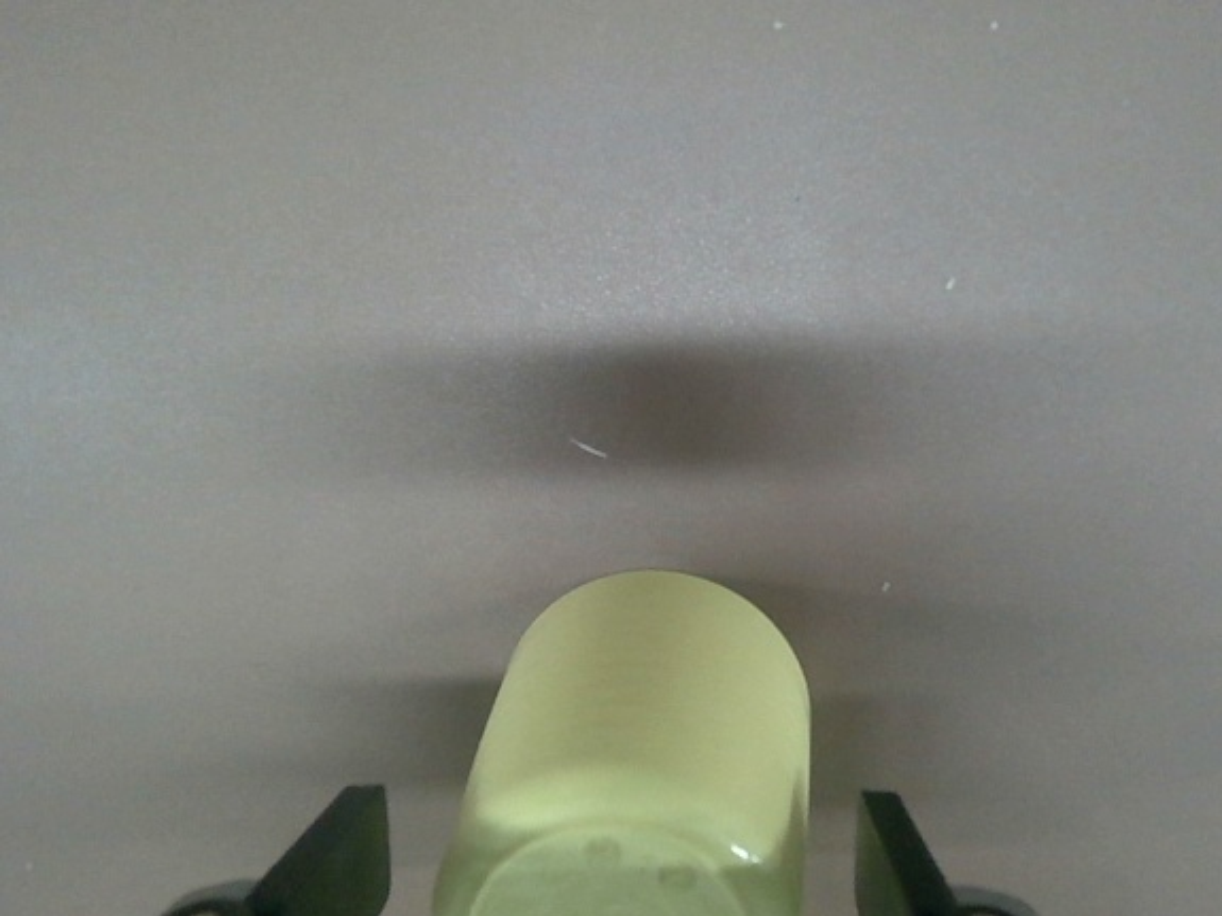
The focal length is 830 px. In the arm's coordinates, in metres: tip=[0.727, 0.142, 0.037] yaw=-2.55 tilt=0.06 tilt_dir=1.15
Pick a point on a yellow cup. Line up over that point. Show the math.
Yellow cup: pixel (630, 821)
Spot straight below the gripper: (631, 812)
Error right in the image ≈ 0.005 m
Error up in the image ≈ 0.024 m
Image right, in the arm's axes = (cos(yaw), sin(yaw)) = (cos(-2.55), sin(-2.55)) = (-0.830, -0.558)
Image up, in the arm's axes = (-sin(yaw), cos(yaw)) = (0.558, -0.830)
Move = error right × image right + error up × image up = 0.005 × (-0.830, -0.558) + 0.024 × (0.558, -0.830) = (0.009, -0.023) m
Goal = tip + move = (0.727, 0.142) + (0.009, -0.023) = (0.736, 0.119) m
Length of the move = √(0.009² + (-0.023)²) = 0.025 m
Lined up already (within 0.02 m)? 0.025 ≥ 0.02, so no
